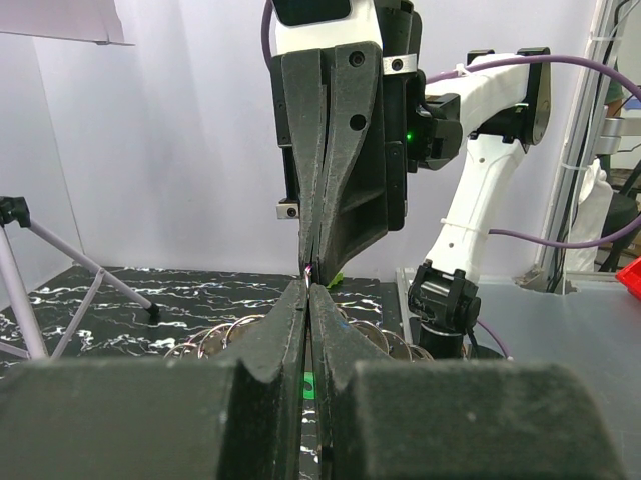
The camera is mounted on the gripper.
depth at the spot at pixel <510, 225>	778 mm.
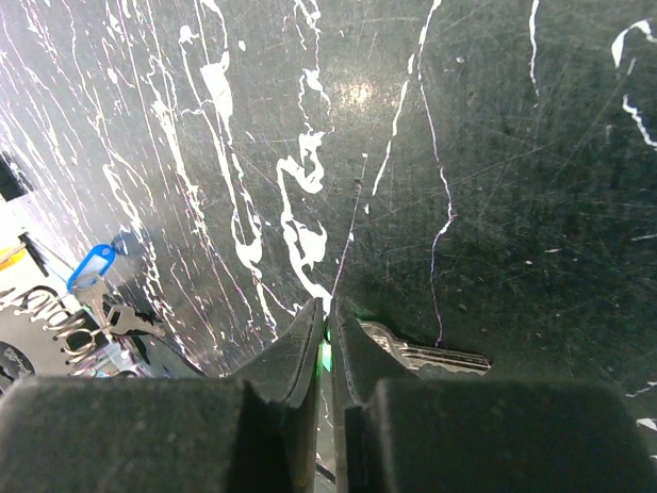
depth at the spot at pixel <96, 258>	350 mm.
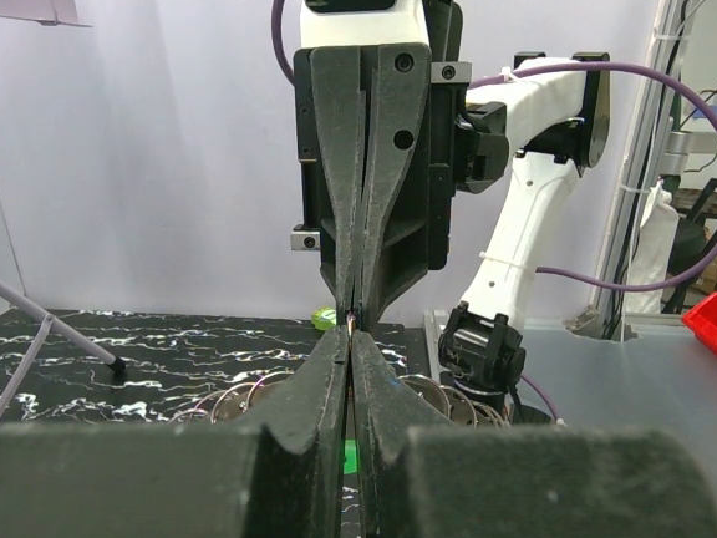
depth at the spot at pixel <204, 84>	717 mm.
